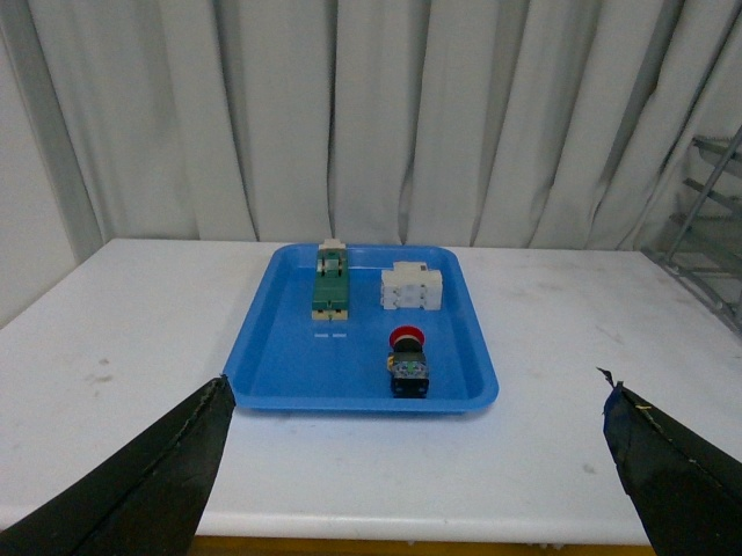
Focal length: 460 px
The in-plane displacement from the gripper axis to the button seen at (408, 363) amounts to 3.0 cm to the right and 22.9 cm down.
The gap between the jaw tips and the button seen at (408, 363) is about 36.5 cm.
